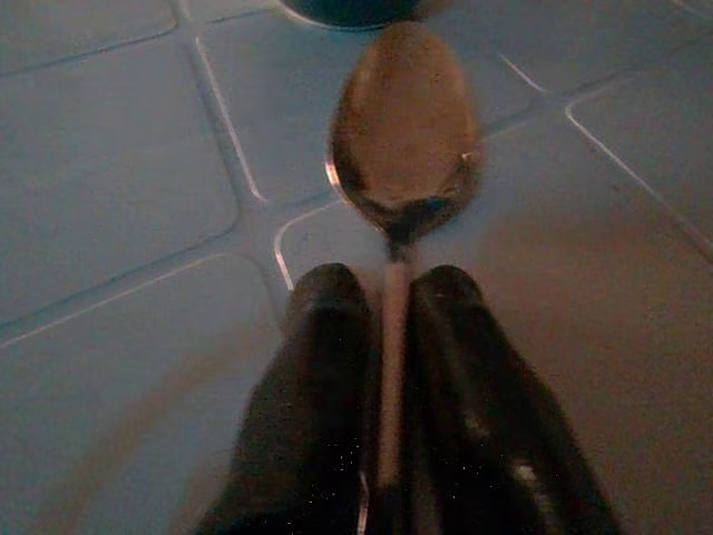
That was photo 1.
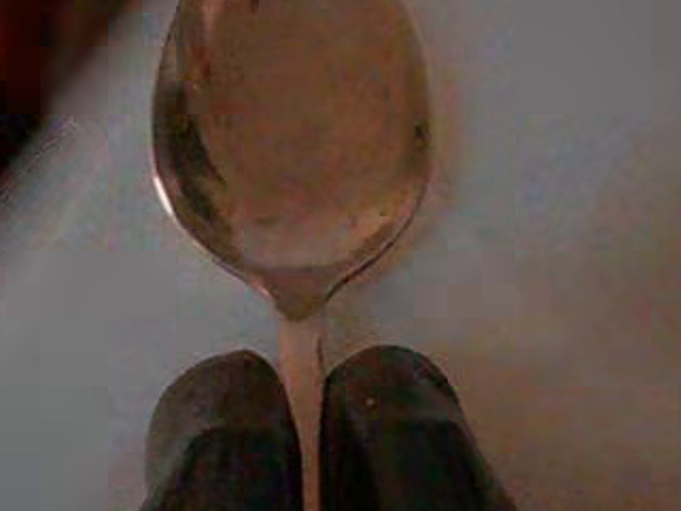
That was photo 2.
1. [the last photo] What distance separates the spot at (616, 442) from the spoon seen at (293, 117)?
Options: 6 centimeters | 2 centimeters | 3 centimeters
6 centimeters
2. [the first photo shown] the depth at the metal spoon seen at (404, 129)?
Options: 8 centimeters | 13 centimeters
13 centimeters
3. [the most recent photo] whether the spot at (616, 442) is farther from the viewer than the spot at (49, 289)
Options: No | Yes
No
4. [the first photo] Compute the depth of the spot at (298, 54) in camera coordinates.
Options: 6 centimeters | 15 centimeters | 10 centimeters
15 centimeters
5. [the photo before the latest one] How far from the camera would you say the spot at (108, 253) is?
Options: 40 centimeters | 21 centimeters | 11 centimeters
11 centimeters
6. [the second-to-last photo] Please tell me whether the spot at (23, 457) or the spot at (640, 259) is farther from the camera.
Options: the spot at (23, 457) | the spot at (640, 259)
the spot at (640, 259)
